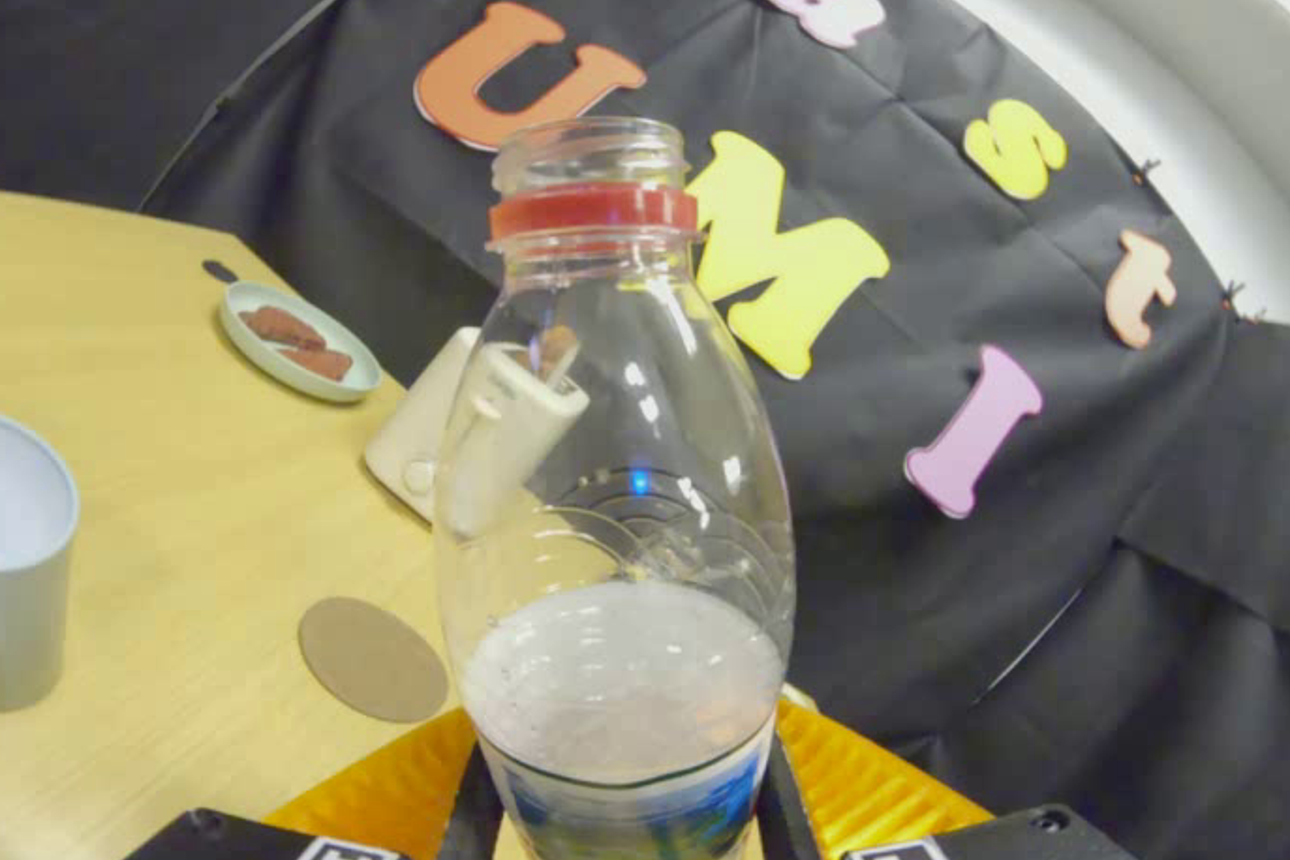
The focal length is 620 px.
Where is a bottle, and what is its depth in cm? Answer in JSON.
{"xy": [611, 498], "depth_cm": 8.5}
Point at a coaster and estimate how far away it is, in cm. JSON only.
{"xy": [376, 667], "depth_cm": 34.4}
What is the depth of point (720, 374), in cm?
9.1
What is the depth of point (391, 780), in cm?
10.1
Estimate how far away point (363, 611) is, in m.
0.379
